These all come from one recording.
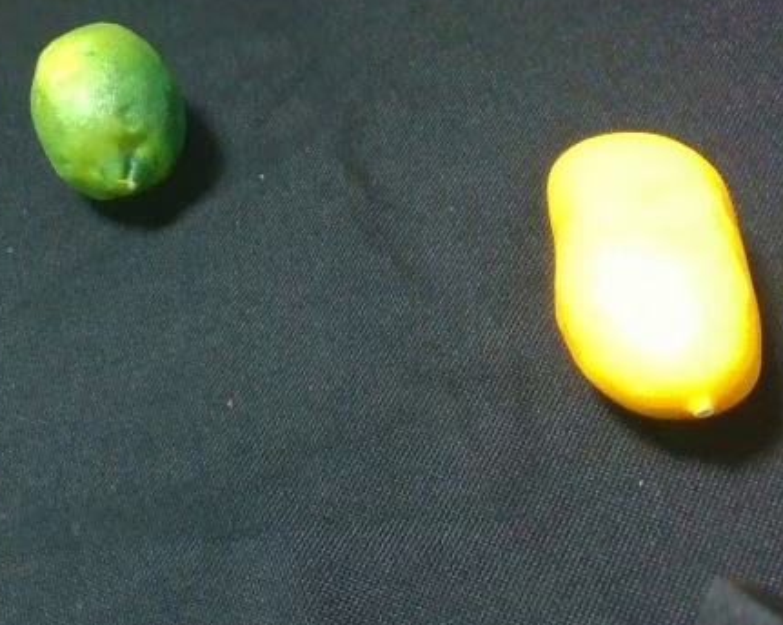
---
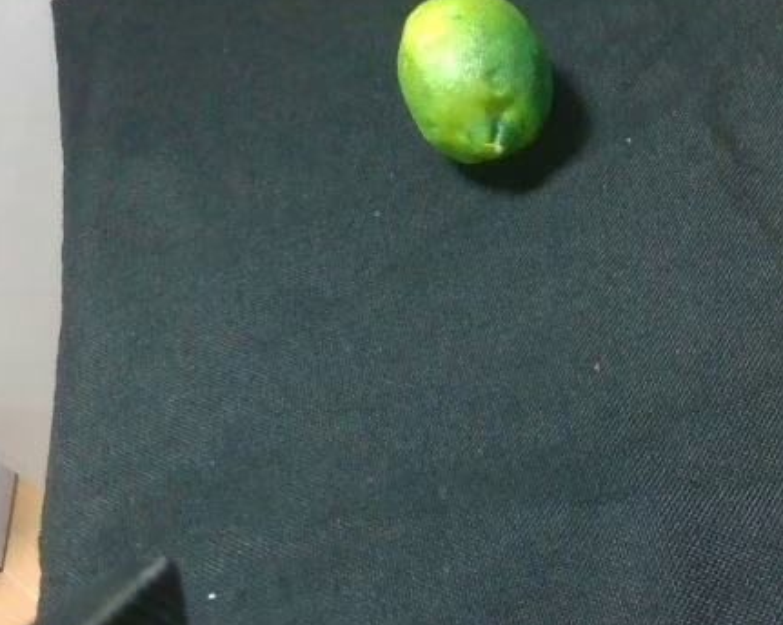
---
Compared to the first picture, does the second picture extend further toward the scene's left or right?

Left.

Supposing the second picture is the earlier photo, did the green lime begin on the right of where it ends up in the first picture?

Yes.

